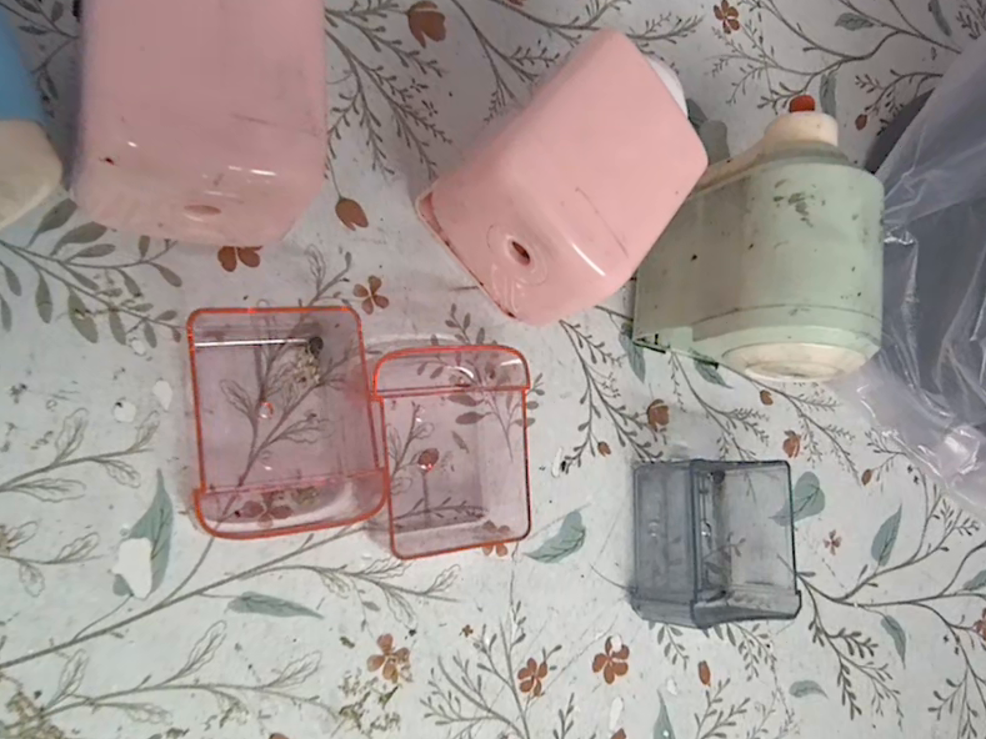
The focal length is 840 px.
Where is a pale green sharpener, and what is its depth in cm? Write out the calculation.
Position in the image: (759, 276)
Edges: (754, 378), (760, 140)
Apparent size = √((760 − 754)² + (378 − 140)²) = 238 px
Actual size ≈ 7.6 cm
Distance = focal length × actual size / apparent size = 840 × 7.6 / 238 = 26.8 cm
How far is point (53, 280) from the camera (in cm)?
23.6
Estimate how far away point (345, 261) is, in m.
0.276
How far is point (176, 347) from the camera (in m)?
0.250
